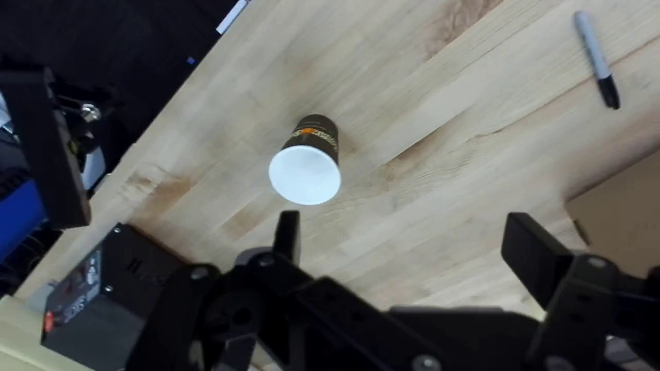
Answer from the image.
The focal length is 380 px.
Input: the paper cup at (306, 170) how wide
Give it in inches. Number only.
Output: 3.1
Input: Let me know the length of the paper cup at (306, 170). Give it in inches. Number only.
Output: 4.5
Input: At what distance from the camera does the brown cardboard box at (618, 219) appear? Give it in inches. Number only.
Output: 18.6
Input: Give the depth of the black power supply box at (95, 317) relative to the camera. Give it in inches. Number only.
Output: 25.3
